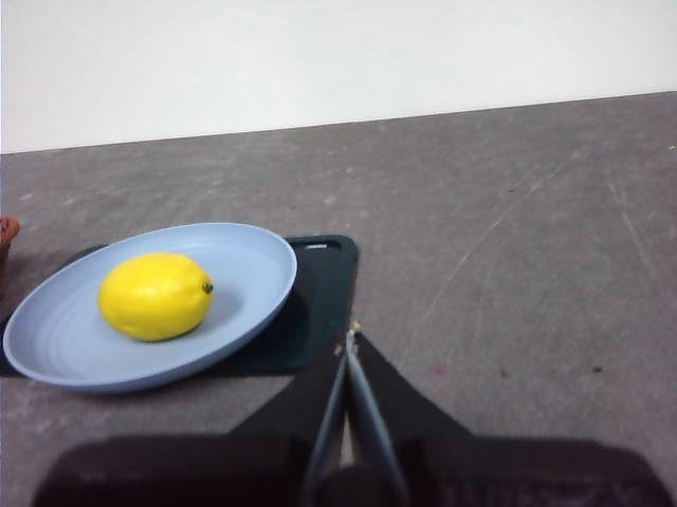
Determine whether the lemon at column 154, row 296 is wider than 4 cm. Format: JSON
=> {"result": true}
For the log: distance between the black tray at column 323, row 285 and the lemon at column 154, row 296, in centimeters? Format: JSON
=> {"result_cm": 12.3}
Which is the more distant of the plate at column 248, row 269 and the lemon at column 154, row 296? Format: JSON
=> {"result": "plate"}
